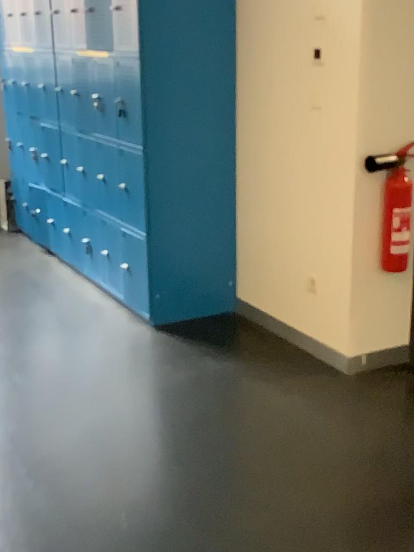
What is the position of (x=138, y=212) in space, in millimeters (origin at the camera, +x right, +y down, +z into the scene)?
(-337, -309, 4104)

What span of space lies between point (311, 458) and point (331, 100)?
1429 millimetres

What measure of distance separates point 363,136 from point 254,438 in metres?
1.28

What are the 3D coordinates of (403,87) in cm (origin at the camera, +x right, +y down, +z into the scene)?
(78, -75, 344)

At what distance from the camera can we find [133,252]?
167 inches

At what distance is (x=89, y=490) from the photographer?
2.77m

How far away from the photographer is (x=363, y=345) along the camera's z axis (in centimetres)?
370

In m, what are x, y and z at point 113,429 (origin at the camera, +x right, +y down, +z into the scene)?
(-0.35, 0.58, 3.18)

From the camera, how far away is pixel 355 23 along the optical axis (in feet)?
10.7

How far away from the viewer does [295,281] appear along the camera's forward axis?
3.93m

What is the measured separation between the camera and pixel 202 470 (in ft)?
9.52

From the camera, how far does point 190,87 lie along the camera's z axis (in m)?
4.03

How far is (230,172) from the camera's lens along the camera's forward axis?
426cm

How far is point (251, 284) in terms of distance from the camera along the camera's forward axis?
433cm
